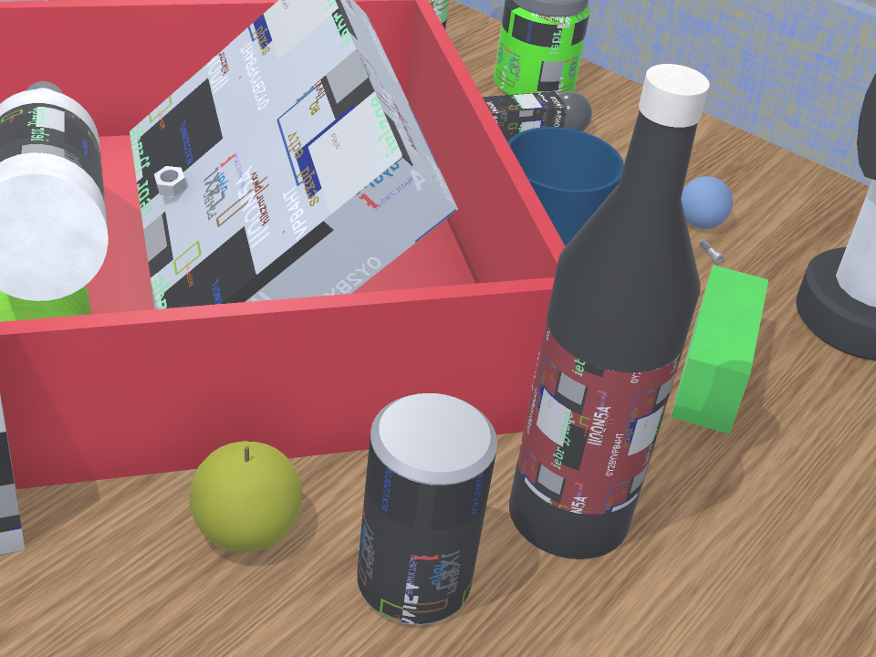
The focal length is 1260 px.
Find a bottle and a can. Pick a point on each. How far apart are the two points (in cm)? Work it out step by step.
Bottle: at (613, 338), depth ≈ 64.3 cm
Can: at (424, 506), depth ≈ 63.7 cm
Offset across the image ≈ 12.9 cm
Depth offset = 64.3 - 63.7 = 0.6 cm
Straight-line distance = √(offset across the image² + depth offset²) = √(12.9² + 0.6²) = 12.9 cm
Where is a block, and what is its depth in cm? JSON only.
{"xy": [721, 349], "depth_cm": 83.4}
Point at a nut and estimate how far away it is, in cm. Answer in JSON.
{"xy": [169, 176], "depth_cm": 88.0}
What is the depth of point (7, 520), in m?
0.695
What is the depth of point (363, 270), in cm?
78.9
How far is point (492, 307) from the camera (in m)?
0.752
